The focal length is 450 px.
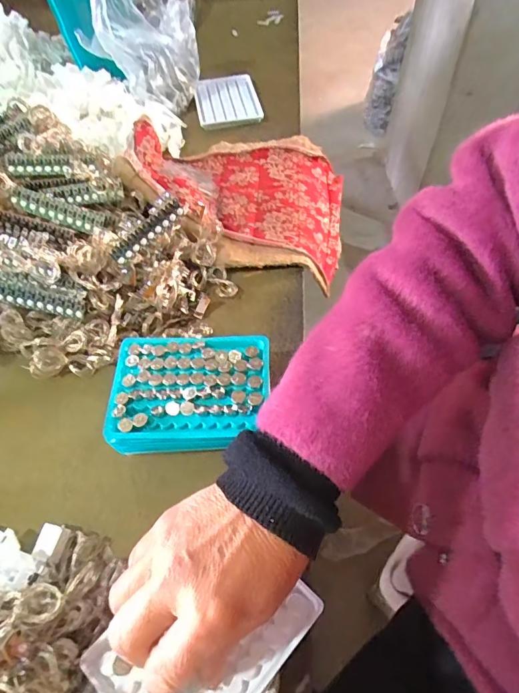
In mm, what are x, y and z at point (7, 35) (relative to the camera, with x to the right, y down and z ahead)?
(-436, -537, 771)

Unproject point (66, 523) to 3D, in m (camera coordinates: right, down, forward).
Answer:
(-0.156, 0.143, 0.361)

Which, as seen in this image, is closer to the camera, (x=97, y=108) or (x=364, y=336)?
(x=364, y=336)

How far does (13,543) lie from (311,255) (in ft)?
1.300

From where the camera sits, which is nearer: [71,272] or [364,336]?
[364,336]

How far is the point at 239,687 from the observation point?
0.886 feet

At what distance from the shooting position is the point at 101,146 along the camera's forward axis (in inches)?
23.28

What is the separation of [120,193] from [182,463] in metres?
0.307

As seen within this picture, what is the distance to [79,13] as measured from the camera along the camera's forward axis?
680 mm

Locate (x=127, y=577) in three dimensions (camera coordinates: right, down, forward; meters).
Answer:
(-0.076, 0.134, 0.258)

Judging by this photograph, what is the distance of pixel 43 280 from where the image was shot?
433 mm

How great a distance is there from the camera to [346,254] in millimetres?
1541

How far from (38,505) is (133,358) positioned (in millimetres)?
144

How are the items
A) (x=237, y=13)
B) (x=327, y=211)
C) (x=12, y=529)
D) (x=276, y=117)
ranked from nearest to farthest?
(x=12, y=529) < (x=327, y=211) < (x=276, y=117) < (x=237, y=13)

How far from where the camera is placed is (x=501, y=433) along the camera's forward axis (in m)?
0.299

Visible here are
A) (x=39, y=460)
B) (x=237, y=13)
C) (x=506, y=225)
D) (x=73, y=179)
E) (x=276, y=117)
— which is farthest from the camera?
(x=237, y=13)

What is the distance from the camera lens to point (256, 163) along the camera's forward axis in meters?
0.604

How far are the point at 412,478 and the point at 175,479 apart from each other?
0.253 metres

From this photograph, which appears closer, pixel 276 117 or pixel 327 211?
pixel 327 211

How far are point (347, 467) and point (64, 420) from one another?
28.6 centimetres

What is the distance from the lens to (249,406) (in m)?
0.360

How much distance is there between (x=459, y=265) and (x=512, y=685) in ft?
1.113

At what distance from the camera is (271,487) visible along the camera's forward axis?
24.6 centimetres
